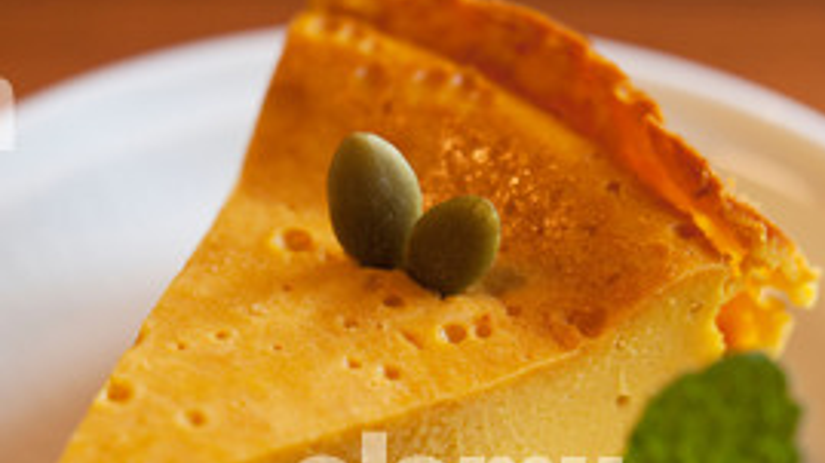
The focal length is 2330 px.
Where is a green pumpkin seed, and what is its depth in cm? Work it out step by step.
Location: (372, 200)
Edges: (360, 133), (384, 268)
Size in pixels = √((384 - 360)² + (268 - 133)²) = 137 px
True size ≈ 1.4 cm
Distance from the camera = focal length × true size / size in pixels = 2330 × 1.4 / 137 = 23.8 cm
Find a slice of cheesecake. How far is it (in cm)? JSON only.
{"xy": [363, 357], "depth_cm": 23.0}
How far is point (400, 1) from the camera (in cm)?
26.1
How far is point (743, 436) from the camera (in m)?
0.198
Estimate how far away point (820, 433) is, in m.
0.265
